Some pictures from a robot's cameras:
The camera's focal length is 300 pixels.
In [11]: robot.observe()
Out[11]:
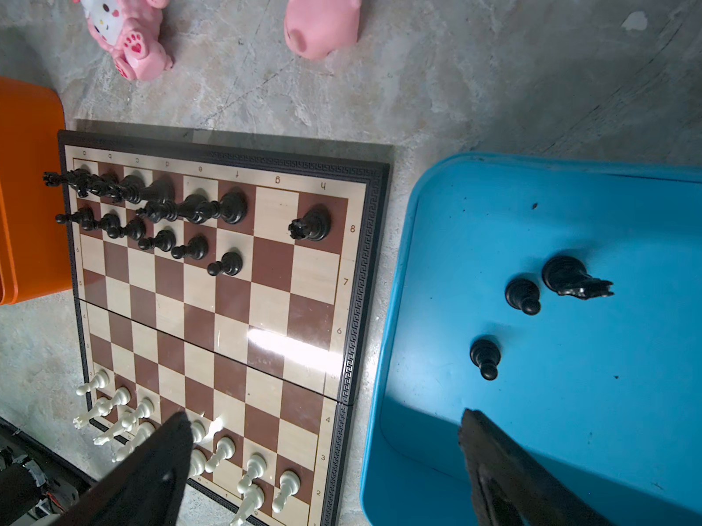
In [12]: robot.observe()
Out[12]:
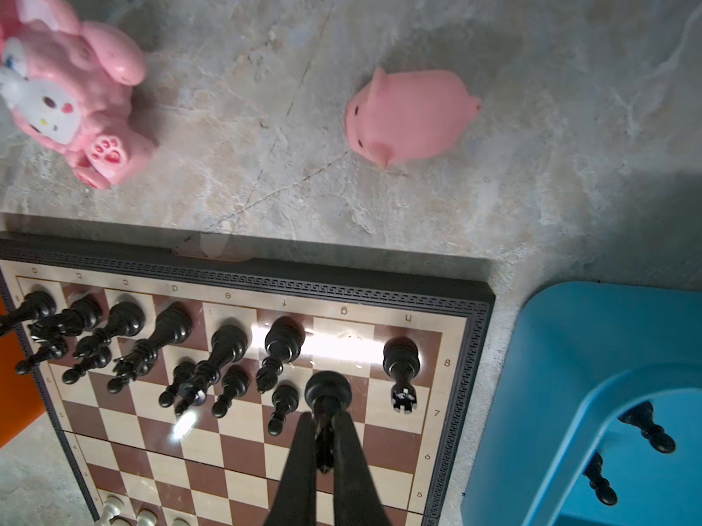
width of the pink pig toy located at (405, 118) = 3.7 centimeters
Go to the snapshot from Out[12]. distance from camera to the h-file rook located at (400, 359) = 14.2 centimeters
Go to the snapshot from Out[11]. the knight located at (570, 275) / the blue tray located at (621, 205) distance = 3.9 centimeters
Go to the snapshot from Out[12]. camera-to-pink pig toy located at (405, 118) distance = 10.5 centimeters
